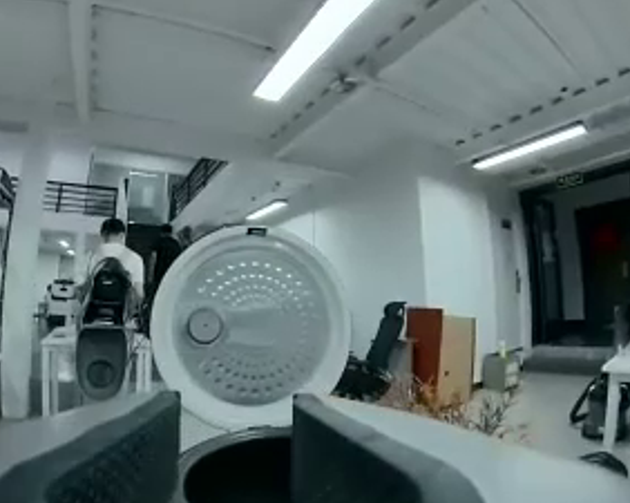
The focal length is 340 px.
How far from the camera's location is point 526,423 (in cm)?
261.4

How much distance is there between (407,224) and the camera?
3.608m

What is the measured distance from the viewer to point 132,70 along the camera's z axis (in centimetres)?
213.2

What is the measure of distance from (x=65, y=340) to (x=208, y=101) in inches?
91.14

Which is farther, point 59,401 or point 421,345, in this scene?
point 421,345

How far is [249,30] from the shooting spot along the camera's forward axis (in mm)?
1930

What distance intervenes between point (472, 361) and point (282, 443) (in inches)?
142.59

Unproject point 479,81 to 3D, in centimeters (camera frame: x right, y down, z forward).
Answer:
(145.7, -140.7, 265.8)

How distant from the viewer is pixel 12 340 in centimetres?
199.1

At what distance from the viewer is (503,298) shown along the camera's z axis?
4.300m

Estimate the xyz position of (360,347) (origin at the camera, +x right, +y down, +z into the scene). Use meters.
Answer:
(0.551, 1.114, 3.936)

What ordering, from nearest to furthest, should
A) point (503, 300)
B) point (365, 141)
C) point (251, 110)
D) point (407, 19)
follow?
point (407, 19) < point (251, 110) < point (365, 141) < point (503, 300)

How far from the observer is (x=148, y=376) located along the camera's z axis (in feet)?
7.206

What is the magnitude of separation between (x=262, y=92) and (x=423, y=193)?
7.077 feet

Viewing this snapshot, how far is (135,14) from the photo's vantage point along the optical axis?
1.607 meters

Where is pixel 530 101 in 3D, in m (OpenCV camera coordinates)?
(2.136, -1.381, 2.944)

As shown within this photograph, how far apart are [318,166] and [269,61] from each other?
5.858ft

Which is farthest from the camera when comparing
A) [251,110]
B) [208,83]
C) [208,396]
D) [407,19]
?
[251,110]

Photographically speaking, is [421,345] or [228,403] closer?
[228,403]

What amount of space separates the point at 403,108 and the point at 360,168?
1.184 meters

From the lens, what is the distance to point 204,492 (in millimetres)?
301

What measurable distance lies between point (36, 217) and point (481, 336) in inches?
187.41

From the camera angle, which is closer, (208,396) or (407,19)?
(208,396)
